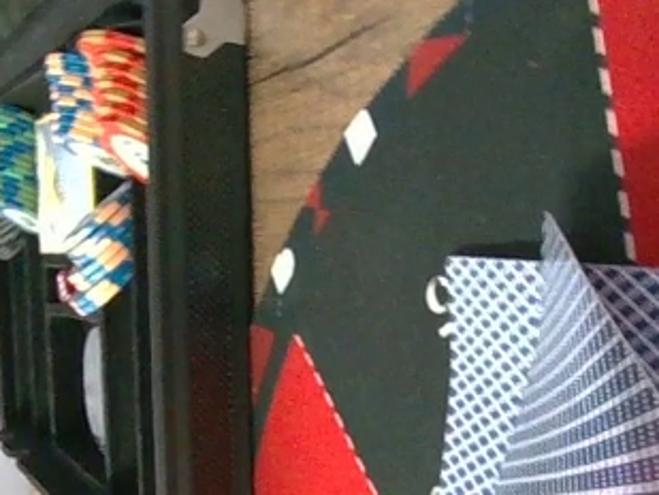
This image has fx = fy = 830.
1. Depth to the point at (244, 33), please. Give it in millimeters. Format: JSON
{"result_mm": 284}
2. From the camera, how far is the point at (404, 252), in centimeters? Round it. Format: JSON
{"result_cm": 21}
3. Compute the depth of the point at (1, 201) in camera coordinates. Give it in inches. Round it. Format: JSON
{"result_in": 18}
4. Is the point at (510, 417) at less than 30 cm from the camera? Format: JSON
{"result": true}
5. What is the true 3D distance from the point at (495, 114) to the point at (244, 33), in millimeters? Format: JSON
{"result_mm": 132}
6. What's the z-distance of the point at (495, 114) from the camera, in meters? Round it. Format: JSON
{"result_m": 0.18}
